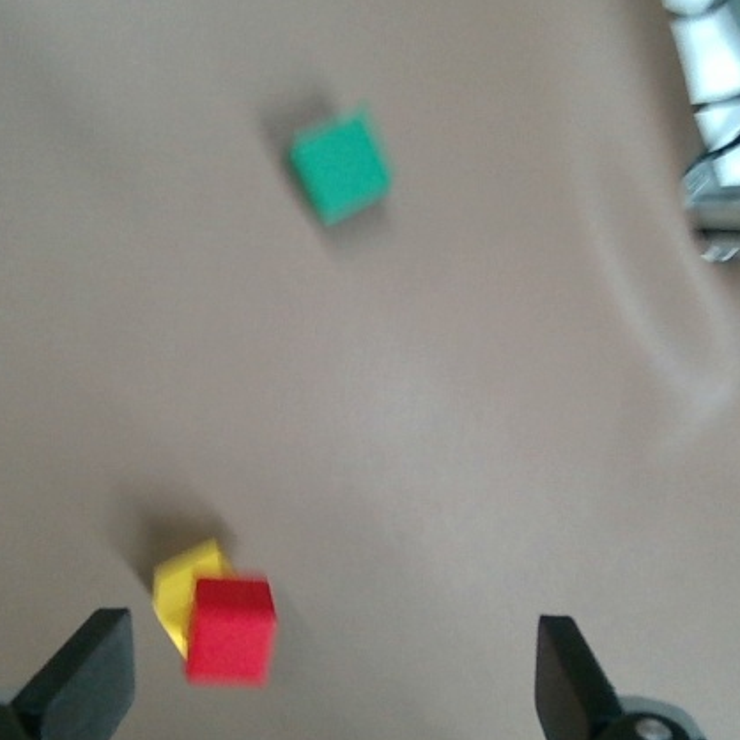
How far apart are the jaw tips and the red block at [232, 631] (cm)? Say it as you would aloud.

Twenty-eight centimetres.

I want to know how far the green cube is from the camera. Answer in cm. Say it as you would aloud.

Forty-two centimetres.

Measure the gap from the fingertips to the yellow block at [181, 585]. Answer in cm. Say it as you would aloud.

Thirty-four centimetres.

